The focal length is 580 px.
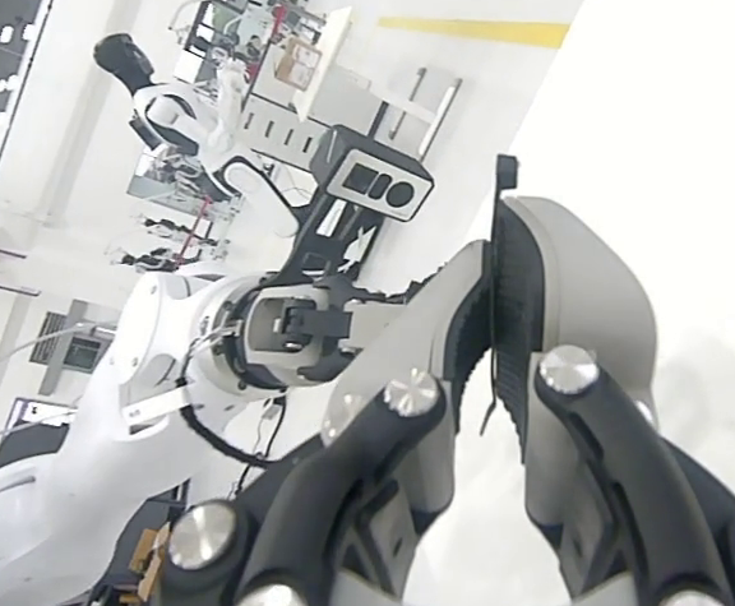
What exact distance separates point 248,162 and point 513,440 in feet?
8.431

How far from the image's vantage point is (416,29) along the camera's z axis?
3668 millimetres

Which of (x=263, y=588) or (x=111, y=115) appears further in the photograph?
(x=111, y=115)

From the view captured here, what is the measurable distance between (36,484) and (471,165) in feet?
6.908

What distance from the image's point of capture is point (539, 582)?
15.80 inches

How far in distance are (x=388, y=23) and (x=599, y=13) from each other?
411.8 centimetres

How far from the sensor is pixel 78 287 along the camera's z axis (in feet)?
21.428

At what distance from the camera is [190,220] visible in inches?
239.78

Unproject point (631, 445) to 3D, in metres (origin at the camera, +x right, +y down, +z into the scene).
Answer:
(0.036, 0.019, 0.074)

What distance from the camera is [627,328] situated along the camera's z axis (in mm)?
93

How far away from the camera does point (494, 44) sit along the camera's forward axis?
252.1 cm

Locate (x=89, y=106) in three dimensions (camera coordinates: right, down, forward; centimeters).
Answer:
(-271.2, -205.4, 629.3)

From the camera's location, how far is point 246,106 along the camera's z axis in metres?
3.067

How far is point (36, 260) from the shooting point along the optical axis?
21.221 ft

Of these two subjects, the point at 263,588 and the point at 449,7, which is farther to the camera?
the point at 449,7

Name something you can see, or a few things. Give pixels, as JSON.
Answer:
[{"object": "held zip tie", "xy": [504, 167]}]

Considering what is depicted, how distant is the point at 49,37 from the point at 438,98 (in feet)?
15.911

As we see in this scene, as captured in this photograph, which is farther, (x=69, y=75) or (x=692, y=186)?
(x=69, y=75)
